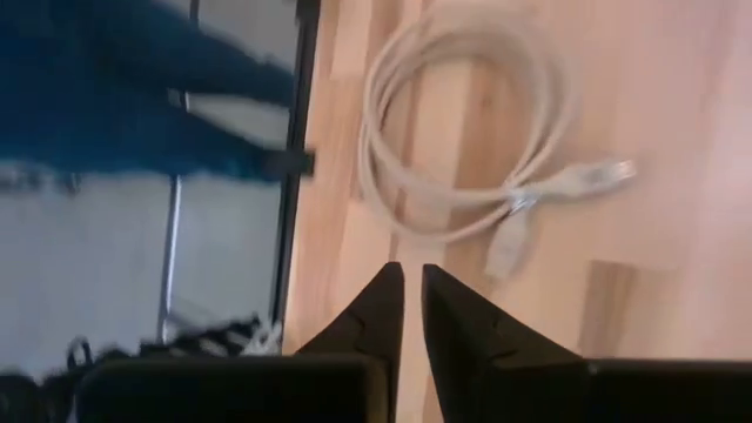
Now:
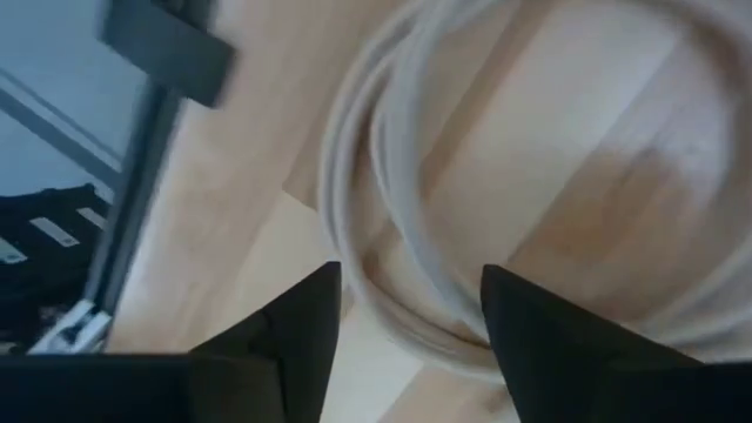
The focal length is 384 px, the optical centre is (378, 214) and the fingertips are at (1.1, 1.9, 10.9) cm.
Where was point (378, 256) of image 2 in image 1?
[401, 208]
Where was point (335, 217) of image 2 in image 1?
[376, 200]
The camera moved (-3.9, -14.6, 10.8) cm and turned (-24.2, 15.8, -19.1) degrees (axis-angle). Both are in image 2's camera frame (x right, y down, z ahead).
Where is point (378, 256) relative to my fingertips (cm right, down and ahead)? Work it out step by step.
Match in image 1: (401, 208)
Lens distortion: small
Without the rotation = (401, 208) rotated by (24.2, -15.8, 19.1) degrees = (322, 24)
Disparity in y = 24 − 256 = -232 px
Pixels from centre = 24 − 214 = -190 px
Depth = (focal length × move down − pixels from centre × move ahead) / disparity = (384 × (-14.6) − (-190) × 10.8) / (-232) = (-5606.4 − (-2052)) / (-232) = -3554.4 / (-232) = 15.3 cm
Right of the camera = (x − centre x) × depth / focal length = (378 − 378) × 15.3 / 384 = 0.0 cm
Down from the camera = (y − centre y) × depth / focal length = (256 − 214) × 15.3 / 384 = 1.7 cm
From the fingertips = (right, down, depth) − fingertips = (0.0, 1.7, 15.3) − (1.1, 1.9, 10.9) = (-1.1, -0.2, 4.4) cm
Between the fingers? no
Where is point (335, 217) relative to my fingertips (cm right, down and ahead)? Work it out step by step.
Match in image 1: (376, 200)
Lens distortion: small
Without the rotation = (376, 200) rotated by (24.2, -15.8, 19.1) degrees = (297, 3)
Disparity in y = 3 − 217 = -214 px
Pixels from centre = 3 − 214 = -211 px
Depth = (focal length × move down − pixels from centre × move ahead) / disparity = (384 × (-14.6) − (-211) × 10.8) / (-214) = (-5606.4 − (-2278.8)) / (-214) = -3327.6 / (-214) = 15.5 cm
Right of the camera = (x − centre x) × depth / focal length = (335 − 378) × 15.5 / 384 = -1.7 cm
Down from the camera = (y − centre y) × depth / focal length = (217 − 214) × 15.5 / 384 = 0.1 cm
From the fingertips = (right, down, depth) − fingertips = (-1.7, 0.1, 15.5) − (1.1, 1.9, 10.9) = (-2.8, -1.8, 4.6) cm
Between the fingers? no
